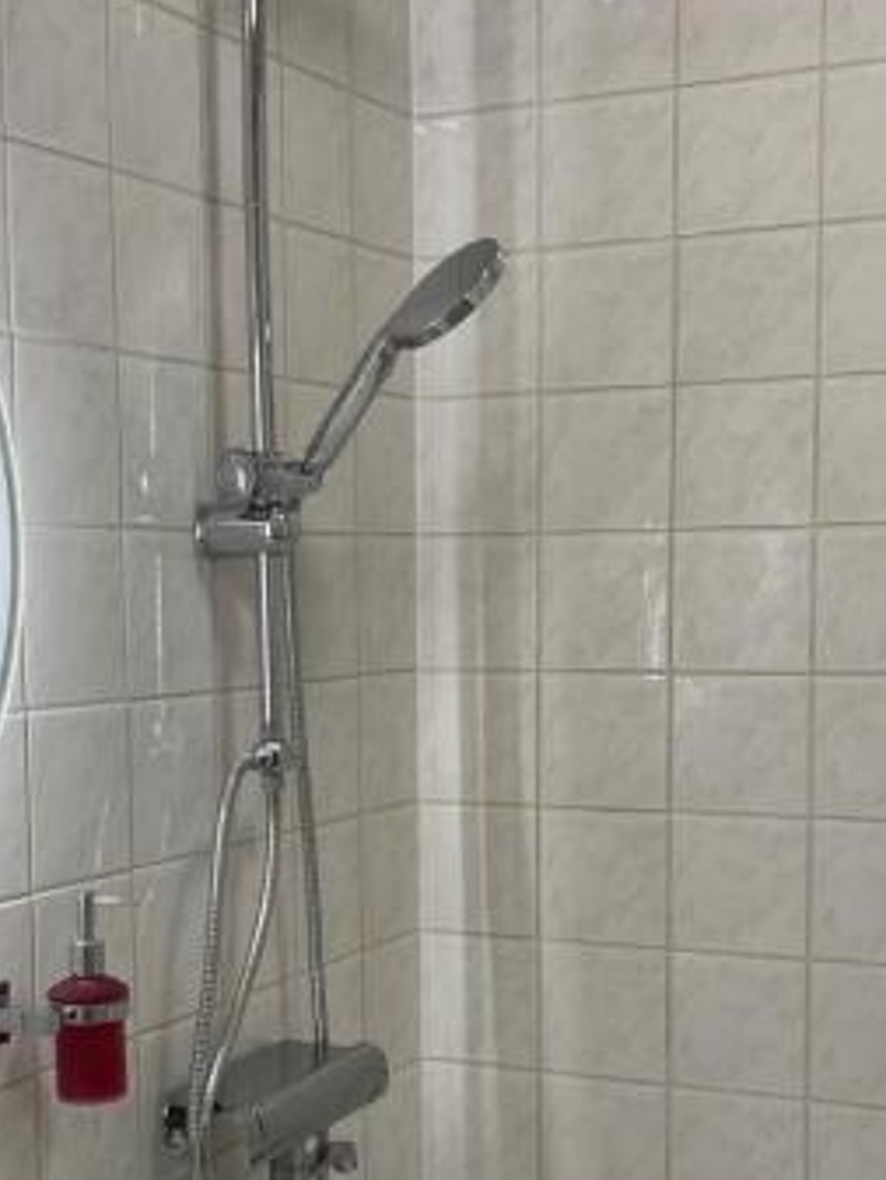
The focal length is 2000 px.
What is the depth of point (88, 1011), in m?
1.711
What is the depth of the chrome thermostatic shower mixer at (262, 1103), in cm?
209.0
